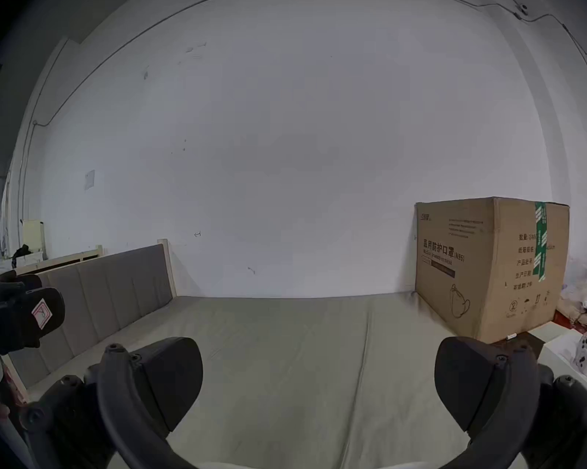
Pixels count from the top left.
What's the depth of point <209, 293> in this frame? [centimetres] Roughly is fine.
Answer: I'd estimate 121 cm.
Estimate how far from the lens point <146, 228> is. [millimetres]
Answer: It's roughly 1249 mm from the lens.
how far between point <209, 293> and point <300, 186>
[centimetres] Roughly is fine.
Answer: ~84 cm
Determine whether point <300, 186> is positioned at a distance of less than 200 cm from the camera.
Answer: yes
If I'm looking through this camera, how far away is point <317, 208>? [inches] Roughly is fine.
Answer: I'd estimate 42 in.
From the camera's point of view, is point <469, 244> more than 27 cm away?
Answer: yes
